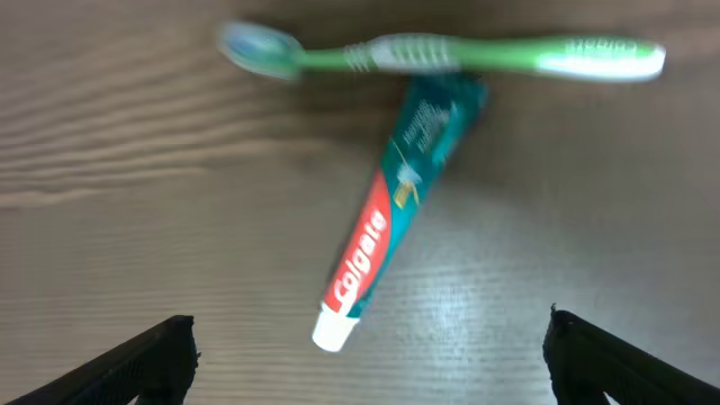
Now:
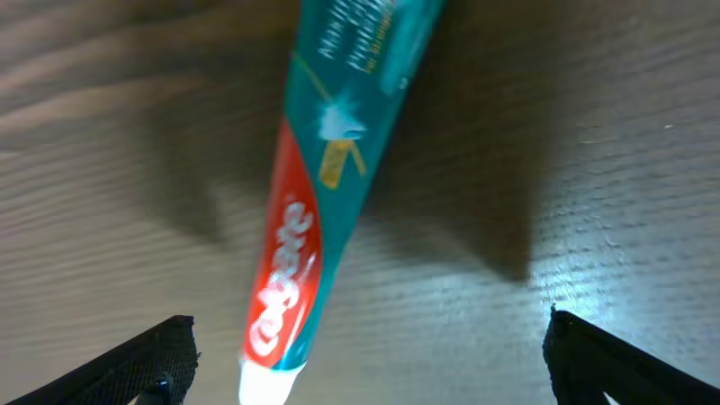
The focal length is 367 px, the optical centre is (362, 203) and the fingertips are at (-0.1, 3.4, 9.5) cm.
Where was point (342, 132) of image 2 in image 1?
[409, 179]
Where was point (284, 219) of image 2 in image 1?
[370, 219]
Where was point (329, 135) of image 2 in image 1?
[402, 179]
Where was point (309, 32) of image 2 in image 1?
[400, 127]
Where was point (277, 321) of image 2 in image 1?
[353, 280]
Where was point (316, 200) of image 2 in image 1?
[390, 213]
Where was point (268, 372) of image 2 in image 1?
[337, 317]
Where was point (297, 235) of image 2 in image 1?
[376, 230]
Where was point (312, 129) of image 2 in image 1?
[394, 178]
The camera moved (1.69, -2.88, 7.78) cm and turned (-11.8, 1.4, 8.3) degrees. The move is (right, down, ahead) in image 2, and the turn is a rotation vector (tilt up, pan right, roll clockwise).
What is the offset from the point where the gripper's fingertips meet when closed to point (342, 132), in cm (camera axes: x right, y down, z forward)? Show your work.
In image 1: (409, 179)
Lens distortion: small
With the camera's turn undone = (409, 179) rotated by (11.8, -1.4, -8.3) degrees = (392, 95)
Parallax in x = 392 − 342 = 50 px
Pixels from centre = 392 − 362 = 30 px
Depth = (focal length × move right − pixels from centre × move ahead) ÷ parallax = (367 × 1.69 − 30 × 7.78) ÷ 50 = (620.23 − 233.4) ÷ 50 = 386.83 ÷ 50 = 7.7 cm
Right of the camera = (x − centre x) × depth ÷ focal length = (342 − 362) × 7.7 ÷ 367 = -0.4 cm
Down from the camera = (y − centre y) × depth ÷ focal length = (132 − 203) × 7.7 ÷ 367 = -1.5 cm
Offset = (right, down, depth) − fingertips = (-0.4, -1.5, 7.7) − (-0.1, 3.4, 9.5) = (-0.3, -4.9, -1.8) cm
Between the fingers? no
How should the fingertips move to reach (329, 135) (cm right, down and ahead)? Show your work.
In image 1: (402, 179)
Lens distortion: small
With the camera's turn undone = (402, 179) rotated by (11.8, -1.4, -8.3) degrees = (385, 96)
Parallax in x = 385 − 329 = 56 px
Pixels from centre = 385 − 362 = 23 px
Depth = (focal length × move right − pixels from centre × move ahead) ÷ parallax = (367 × 1.69 − 23 × 7.78) ÷ 56 = (620.23 − 178.94) ÷ 56 = 441.29 ÷ 56 = 7.9 cm
Right of the camera = (x − centre x) × depth ÷ focal length = (329 − 362) × 7.9 ÷ 367 = -0.7 cm
Down from the camera = (y − centre y) × depth ÷ focal length = (135 − 203) × 7.9 ÷ 367 = -1.5 cm
Offset = (right, down, depth) − fingertips = (-0.7, -1.5, 7.9) − (-0.1, 3.4, 9.5) = (-0.6, -4.9, -1.6) cm
Between the fingers? no
